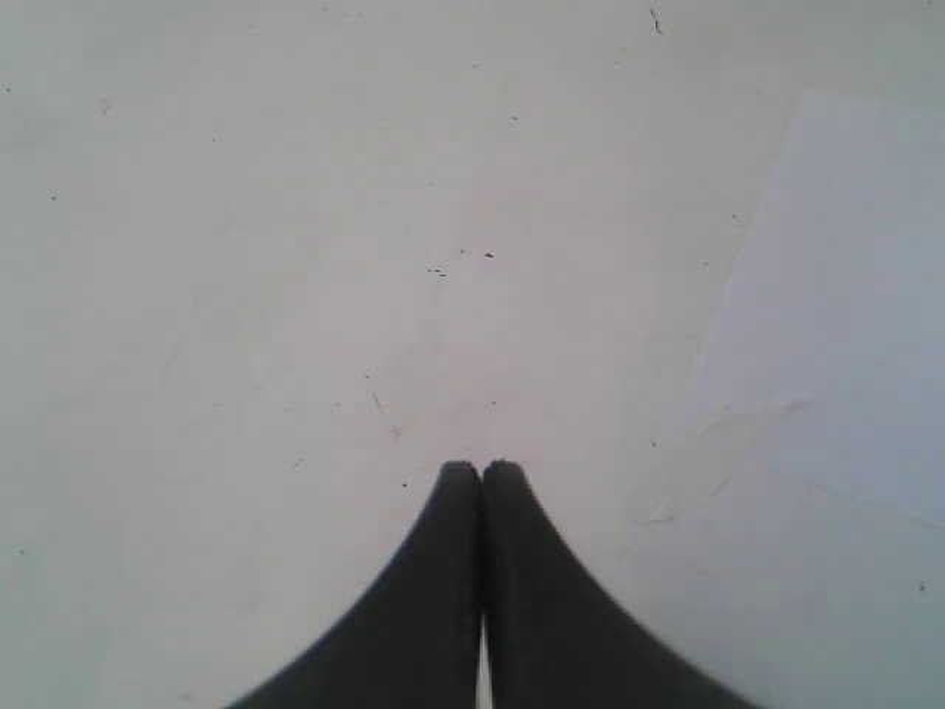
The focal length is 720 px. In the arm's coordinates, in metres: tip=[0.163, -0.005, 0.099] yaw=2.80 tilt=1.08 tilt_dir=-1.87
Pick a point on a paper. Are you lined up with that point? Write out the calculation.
Paper: at (855, 310)
Where the gripper would land if it went straight down: (506, 701)
Gap right in the image ~ 0.137 m
Gap up in the image ~ 0.133 m
Image right, in the arm's axes = (cos(yaw), sin(yaw)) = (cos(2.80), sin(2.80)) = (-0.942, 0.335)
Image up, in the arm's axes = (-sin(yaw), cos(yaw)) = (-0.335, -0.942)
Move = gap right * image right + gap up * image up = 0.137 * (-0.942, 0.335) + 0.133 * (-0.335, -0.942) = (-0.174, -0.079) m
Target = tip + move = (0.163, -0.005) + (-0.174, -0.079) = (-0.011, -0.084) m
Length of the move = sqrt((-0.174)**2 + (-0.079)**2) = 0.191 m
Lined up (within 0.02 m)? 0.191 >= 0.02, so no
